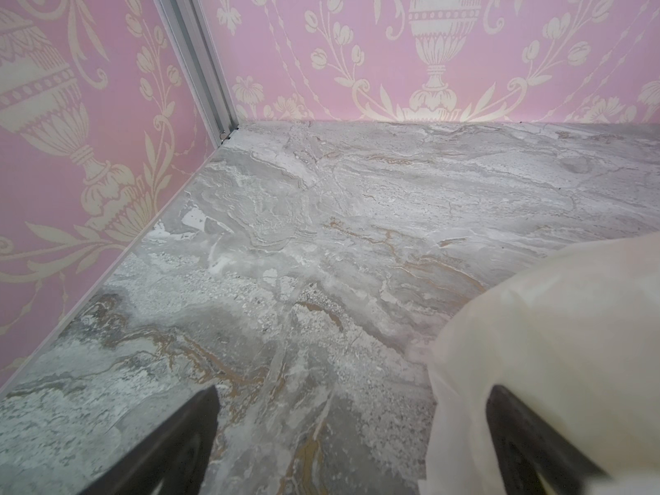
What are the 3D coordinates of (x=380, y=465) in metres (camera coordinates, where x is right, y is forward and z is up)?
(0.025, 0.134, -0.099)

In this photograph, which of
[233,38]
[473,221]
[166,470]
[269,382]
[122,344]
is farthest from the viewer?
[233,38]

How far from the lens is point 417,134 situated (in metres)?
0.341

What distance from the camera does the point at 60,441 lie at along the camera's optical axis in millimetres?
163

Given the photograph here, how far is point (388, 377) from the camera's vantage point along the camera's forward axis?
0.160 meters

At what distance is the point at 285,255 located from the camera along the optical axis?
23.3 cm

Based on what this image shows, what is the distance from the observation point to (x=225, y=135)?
1.493ft

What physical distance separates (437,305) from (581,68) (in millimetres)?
362

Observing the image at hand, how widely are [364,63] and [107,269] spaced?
15.10 inches

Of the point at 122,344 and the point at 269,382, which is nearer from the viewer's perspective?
the point at 269,382

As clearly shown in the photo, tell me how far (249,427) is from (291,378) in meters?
0.030

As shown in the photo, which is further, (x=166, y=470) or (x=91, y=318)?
(x=91, y=318)

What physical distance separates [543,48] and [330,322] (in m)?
0.393

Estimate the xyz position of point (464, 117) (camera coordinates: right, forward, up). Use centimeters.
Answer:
(19.5, 38.4, 17.5)

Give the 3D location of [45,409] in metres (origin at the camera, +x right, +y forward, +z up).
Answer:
(-0.162, 0.175, -0.087)

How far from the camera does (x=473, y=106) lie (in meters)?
0.371

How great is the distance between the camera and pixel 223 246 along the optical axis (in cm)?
24.8

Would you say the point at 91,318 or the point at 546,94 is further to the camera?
the point at 546,94

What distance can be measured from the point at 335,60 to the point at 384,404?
38.9cm

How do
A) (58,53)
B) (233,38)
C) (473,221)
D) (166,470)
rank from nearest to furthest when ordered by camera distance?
(166,470) < (473,221) < (58,53) < (233,38)

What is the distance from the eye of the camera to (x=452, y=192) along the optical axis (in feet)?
0.856

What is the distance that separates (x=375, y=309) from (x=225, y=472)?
0.373 feet

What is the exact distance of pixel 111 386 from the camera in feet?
0.588
